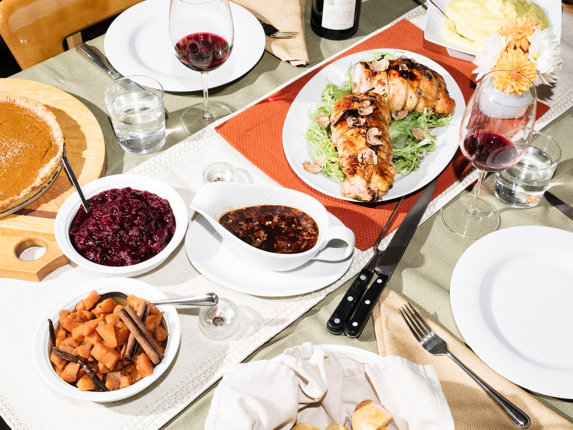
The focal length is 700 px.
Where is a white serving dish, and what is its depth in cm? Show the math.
Pixel: (271, 195)
Endpoints: (195, 196), (354, 249)
Size in pixels = √((354 - 195)² + (249 - 196)²) = 168 px
Physical size ≈ 20.8 cm
Depth = focal length · physical size / size in pixels = 700 · 20.8 / 168 = 86.7 cm
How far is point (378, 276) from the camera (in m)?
0.887
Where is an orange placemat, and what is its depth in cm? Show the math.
Pixel: (275, 109)
Endpoints: (254, 164), (543, 104)
Size in pixels = √((543 - 254)² + (164 - 104)²) = 295 px
Physical size ≈ 44.8 cm
Depth = focal length · physical size / size in pixels = 700 · 44.8 / 295 = 106.3 cm
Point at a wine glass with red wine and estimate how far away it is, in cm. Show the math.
Pixel: (491, 145)
Endpoints: (464, 237), (512, 71)
Size in pixels = √((512 - 464)² + (237 - 71)²) = 173 px
Physical size ≈ 22.2 cm
Depth = focal length · physical size / size in pixels = 700 · 22.2 / 173 = 89.8 cm
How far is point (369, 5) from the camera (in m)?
1.318
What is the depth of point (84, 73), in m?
1.147
